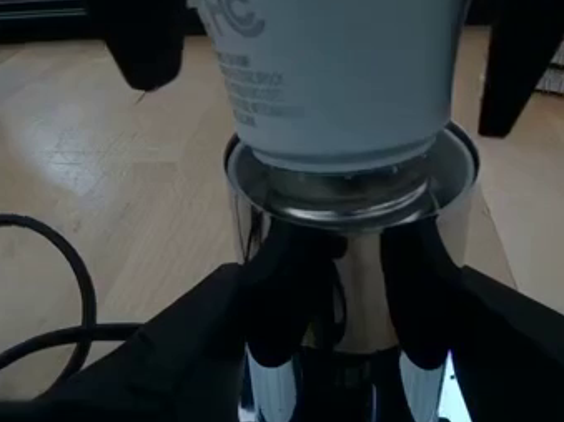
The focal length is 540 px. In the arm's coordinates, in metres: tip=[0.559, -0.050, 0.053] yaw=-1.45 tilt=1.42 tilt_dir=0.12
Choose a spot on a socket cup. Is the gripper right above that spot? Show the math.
Socket cup: at (350, 281)
Where the gripper would land: (345, 419)
Error right in the image ≈ 0.000 m
Error up in the image ≈ -0.018 m (measured in the arm's xy plane; from this camera angle, the point appears above the landing spot)
Image right, in the arm's axes = (cos(yaw), sin(yaw)) = (cos(-1.45), sin(-1.45)) = (0.121, -0.993)
Image up, in the arm's axes = (-sin(yaw), cos(yaw)) = (0.993, 0.121)
Move = error right * image right + error up * image up = 0.000 * (0.121, -0.993) + (-0.018) * (0.993, 0.121) = (-0.018, -0.002) m
Target = tip + move = (0.559, -0.050) + (-0.018, -0.002) = (0.541, -0.052) m
Distance to move = sqrt((-0.018)^2 + (-0.002)^2) = 0.018 m
Lined up (within 0.02 m)? 0.018 < 0.02, so yes
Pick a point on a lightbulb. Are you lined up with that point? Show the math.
Lightbulb: at (316, 30)
Where the gripper would land: (345, 419)
Error right in the image ≈ -0.004 m
Error up in the image ≈ -0.019 m (measured in the arm's xy plane; from this camera angle, the point appears above the landing spot)
Image right, in the arm's axes = (cos(yaw), sin(yaw)) = (cos(-1.45), sin(-1.45)) = (0.121, -0.993)
Image up, in the arm's axes = (-sin(yaw), cos(yaw)) = (0.993, 0.121)
Move = error right * image right + error up * image up = -0.004 * (0.121, -0.993) + (-0.019) * (0.993, 0.121) = (-0.019, 0.002) m
Target = tip + move = (0.559, -0.050) + (-0.019, 0.002) = (0.540, -0.048) m
Distance to move = sqrt((-0.019)^2 + 0.002^2) = 0.019 m
Lined up (within 0.02 m)? 0.019 < 0.02, so yes
